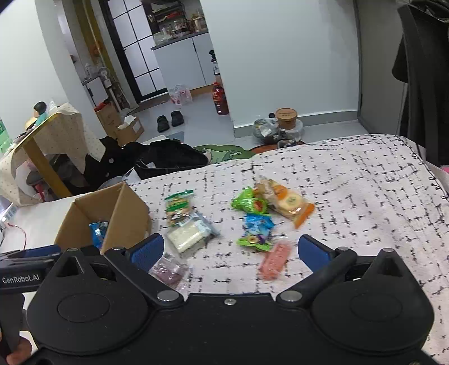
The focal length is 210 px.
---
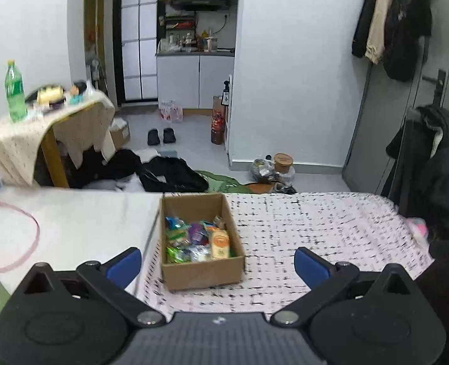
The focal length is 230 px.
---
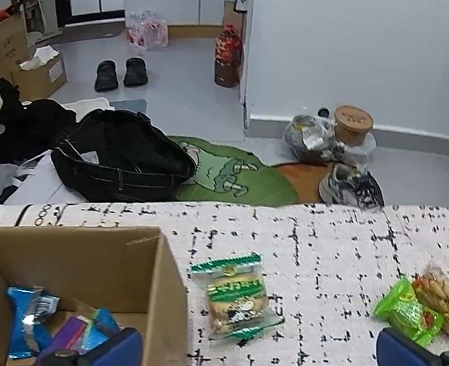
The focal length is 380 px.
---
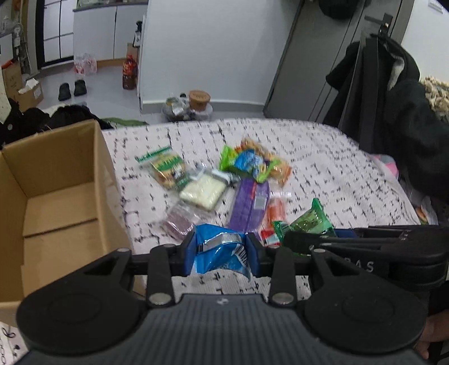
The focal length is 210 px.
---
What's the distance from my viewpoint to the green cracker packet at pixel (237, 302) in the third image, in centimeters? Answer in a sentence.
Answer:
The camera is 28.9 centimeters from the green cracker packet at pixel (237, 302) in the third image.
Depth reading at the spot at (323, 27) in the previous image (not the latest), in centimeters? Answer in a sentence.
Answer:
The spot at (323, 27) in the previous image (not the latest) sits about 116.0 centimeters away.
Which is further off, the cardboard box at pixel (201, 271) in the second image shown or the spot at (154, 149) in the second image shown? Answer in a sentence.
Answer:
The spot at (154, 149) in the second image shown lies farther out.
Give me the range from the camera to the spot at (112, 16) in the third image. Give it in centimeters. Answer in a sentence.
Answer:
That's 273.7 centimeters.
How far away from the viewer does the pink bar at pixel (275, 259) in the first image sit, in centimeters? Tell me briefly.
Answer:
Estimated at 25.0 centimeters.
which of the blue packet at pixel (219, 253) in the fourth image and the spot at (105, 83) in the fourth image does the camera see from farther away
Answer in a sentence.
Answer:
It's the spot at (105, 83) in the fourth image.
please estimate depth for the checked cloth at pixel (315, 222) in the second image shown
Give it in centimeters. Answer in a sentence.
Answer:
It's 61.5 centimeters away.
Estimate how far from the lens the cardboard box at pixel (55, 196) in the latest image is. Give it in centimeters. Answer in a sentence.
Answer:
I'd say 22.6 centimeters.
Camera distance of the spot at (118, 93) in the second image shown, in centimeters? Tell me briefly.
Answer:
Roughly 294.2 centimeters from the viewpoint.
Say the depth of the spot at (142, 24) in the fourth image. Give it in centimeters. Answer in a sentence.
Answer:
Its depth is about 102.3 centimeters.
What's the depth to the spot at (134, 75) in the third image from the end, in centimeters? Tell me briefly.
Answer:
Roughly 284.2 centimeters.
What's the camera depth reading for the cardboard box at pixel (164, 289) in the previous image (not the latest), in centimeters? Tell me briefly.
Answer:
21.5 centimeters from the camera.
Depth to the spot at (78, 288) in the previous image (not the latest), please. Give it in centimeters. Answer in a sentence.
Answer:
It's roughly 27.4 centimeters from the lens.
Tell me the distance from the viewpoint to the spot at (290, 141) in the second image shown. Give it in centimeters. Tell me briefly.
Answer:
Around 164.3 centimeters.
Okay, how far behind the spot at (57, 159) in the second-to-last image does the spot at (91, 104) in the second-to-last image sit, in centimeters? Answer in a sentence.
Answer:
The spot at (91, 104) in the second-to-last image sits 64.5 centimeters further back.
